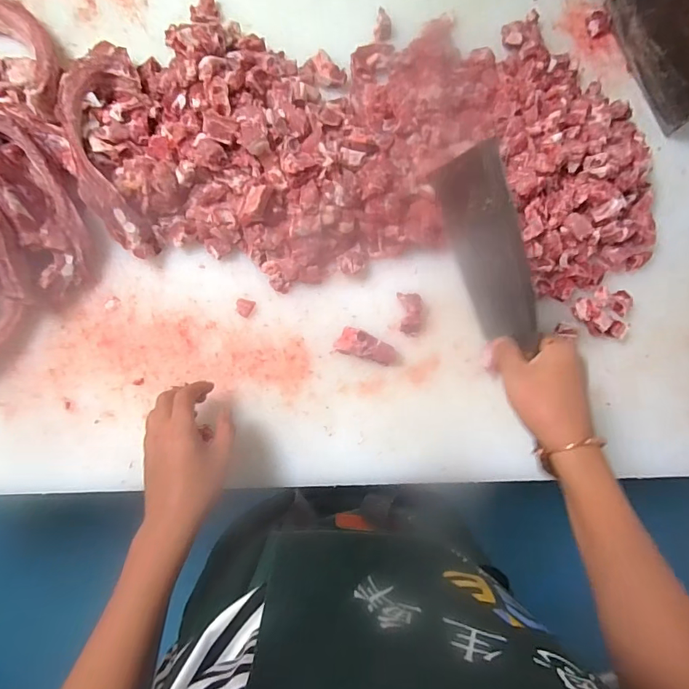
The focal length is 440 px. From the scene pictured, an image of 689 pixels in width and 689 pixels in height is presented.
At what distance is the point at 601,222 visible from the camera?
0.60 m

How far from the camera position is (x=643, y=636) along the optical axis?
0.34 meters

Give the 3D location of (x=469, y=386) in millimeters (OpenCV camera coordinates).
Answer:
(164, 56, 584)

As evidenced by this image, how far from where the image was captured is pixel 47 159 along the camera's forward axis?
1.662ft

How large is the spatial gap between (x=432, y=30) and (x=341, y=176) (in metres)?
0.27

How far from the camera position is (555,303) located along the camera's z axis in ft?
2.00

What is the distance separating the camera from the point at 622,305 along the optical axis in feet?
2.01

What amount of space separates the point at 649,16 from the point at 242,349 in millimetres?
708

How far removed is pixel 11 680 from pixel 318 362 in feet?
4.30

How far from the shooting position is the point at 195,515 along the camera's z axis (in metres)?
0.41

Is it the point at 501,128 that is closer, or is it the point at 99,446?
the point at 99,446

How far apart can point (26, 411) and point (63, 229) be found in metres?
0.22

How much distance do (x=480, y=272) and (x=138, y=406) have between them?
0.43m

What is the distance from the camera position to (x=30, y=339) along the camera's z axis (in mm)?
520

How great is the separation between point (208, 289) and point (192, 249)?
0.05 m

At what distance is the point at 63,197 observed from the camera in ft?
1.69

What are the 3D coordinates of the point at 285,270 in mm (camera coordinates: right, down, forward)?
(-76, -94, 564)

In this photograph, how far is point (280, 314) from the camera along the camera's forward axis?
0.58 metres

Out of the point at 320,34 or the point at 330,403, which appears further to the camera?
the point at 320,34

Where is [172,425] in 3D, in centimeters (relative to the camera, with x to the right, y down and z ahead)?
(-17.4, 8.2, 44.9)
